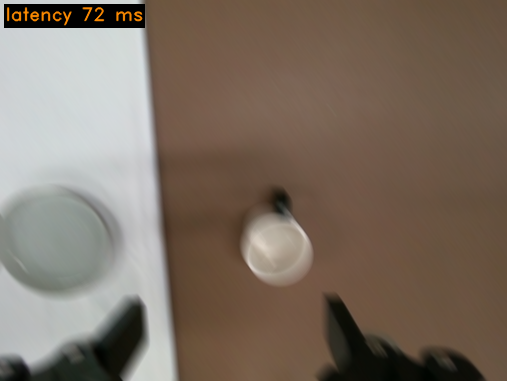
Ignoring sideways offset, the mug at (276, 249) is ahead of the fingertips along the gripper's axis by 0.352 m.
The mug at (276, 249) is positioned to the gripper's right.
